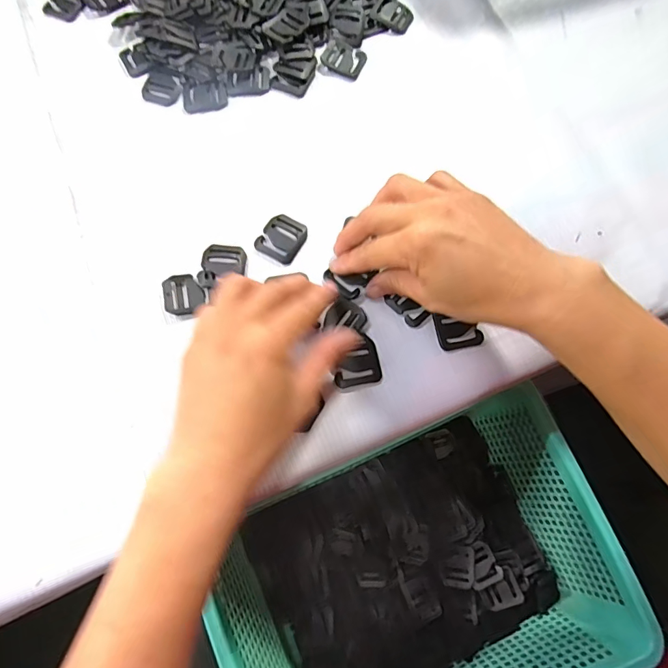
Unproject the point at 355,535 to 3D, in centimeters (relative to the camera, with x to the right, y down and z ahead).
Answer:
(1.9, 18.3, 40.1)

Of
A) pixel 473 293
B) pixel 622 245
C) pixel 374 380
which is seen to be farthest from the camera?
pixel 622 245

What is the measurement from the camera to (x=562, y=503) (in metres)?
0.38

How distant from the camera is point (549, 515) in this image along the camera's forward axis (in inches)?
15.51

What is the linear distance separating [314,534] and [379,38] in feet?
1.46

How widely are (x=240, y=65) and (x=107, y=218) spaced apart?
0.17 meters

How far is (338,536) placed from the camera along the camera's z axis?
0.40 m

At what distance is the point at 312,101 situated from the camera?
0.36 meters

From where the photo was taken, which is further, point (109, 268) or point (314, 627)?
point (314, 627)

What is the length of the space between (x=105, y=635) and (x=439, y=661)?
0.30 meters

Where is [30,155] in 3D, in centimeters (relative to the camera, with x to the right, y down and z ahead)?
(-23.4, -13.8, 34.0)

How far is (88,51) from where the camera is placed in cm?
37.6

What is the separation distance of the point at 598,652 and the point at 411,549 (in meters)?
0.16

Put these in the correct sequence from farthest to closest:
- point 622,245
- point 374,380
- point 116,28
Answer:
point 116,28
point 622,245
point 374,380

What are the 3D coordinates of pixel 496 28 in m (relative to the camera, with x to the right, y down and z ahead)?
(0.142, -0.267, 0.386)

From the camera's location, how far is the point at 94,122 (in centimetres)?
35.4

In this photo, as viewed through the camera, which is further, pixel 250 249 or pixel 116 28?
pixel 116 28

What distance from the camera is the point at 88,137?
35.0 cm

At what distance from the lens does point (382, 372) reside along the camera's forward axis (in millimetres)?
294

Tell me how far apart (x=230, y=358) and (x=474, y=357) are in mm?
166

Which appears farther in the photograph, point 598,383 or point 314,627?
point 314,627

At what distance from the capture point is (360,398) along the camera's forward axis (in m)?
0.29

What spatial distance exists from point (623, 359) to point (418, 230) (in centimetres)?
12.3
